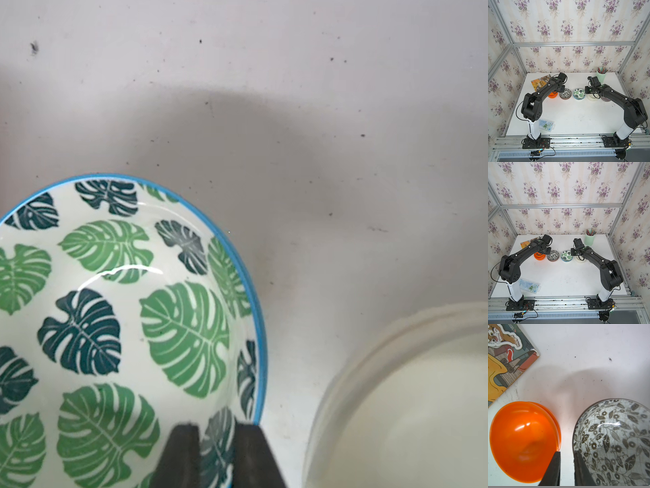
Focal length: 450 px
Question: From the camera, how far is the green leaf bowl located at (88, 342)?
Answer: about 205mm

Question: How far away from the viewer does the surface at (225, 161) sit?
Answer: about 223mm

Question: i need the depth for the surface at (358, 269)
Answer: about 211mm

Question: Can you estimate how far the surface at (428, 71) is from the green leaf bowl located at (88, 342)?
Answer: about 194mm

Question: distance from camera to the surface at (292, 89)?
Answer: about 220mm

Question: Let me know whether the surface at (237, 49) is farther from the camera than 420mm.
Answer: no

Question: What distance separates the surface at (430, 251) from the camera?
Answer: about 207mm

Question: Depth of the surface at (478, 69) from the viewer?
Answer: about 208mm

